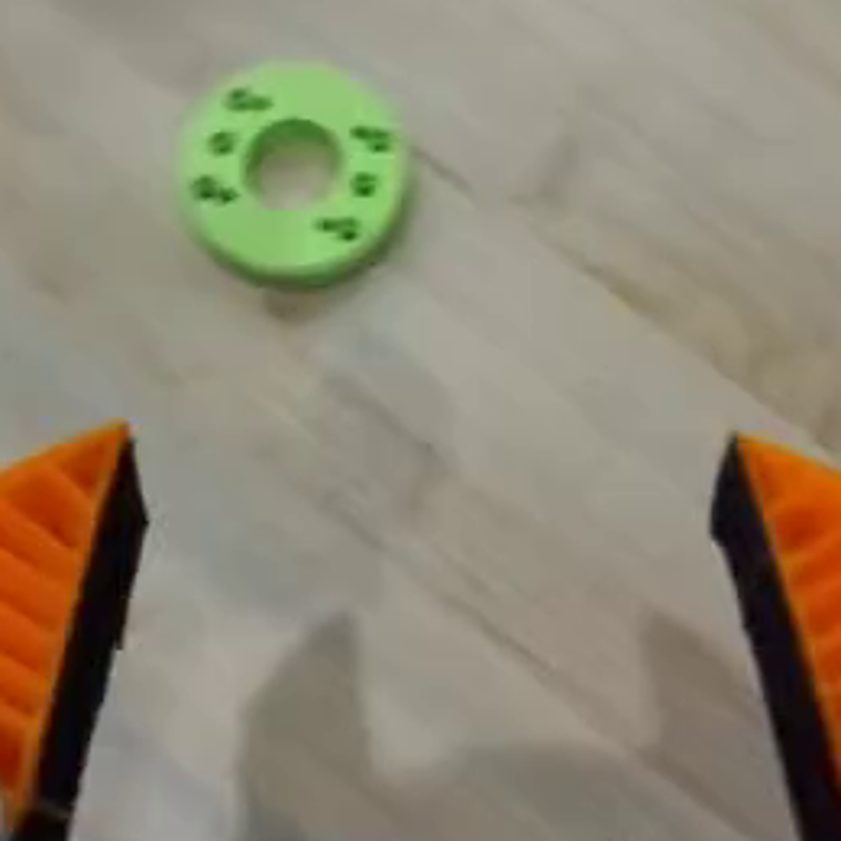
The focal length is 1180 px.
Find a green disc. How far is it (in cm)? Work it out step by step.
Pixel: (305, 247)
Edge pixels: (182, 176), (409, 176)
Apparent size = 409 - 182 = 227 px
Physical size: about 8.7 cm
Depth = focal length * physical size / apparent size = 1180 * 8.7 / 227 = 45.2 cm
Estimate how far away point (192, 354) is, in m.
0.456
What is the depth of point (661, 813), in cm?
42.2
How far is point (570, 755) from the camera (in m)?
0.426
